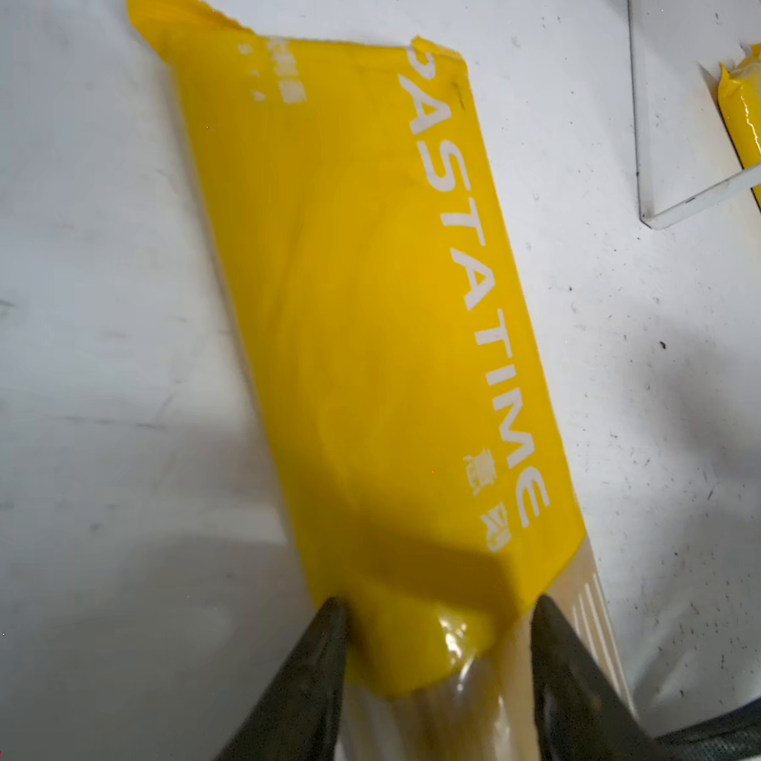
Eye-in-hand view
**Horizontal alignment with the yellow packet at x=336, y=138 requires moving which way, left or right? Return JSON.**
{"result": "left"}

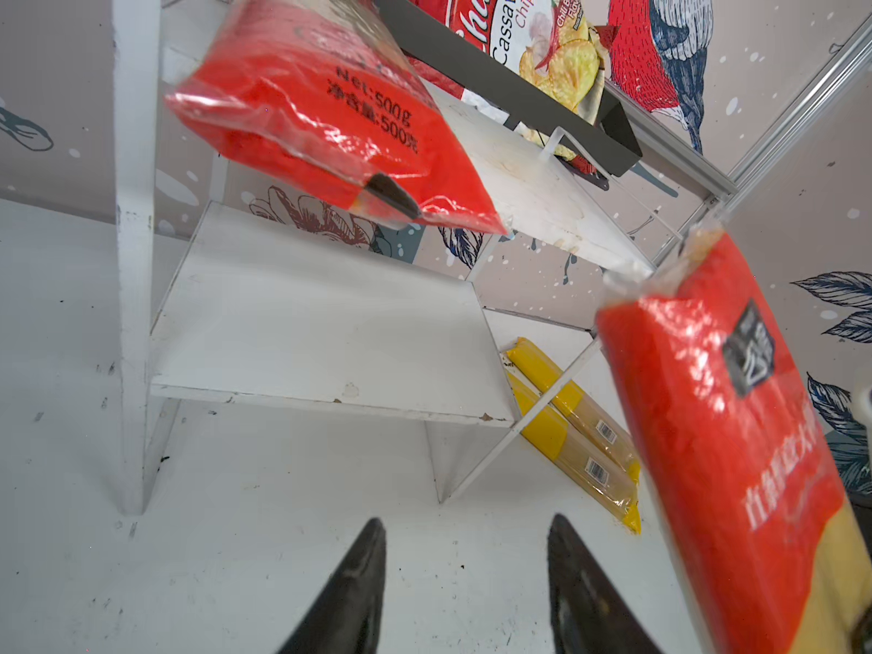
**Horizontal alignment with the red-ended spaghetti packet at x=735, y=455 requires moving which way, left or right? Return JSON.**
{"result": "right"}

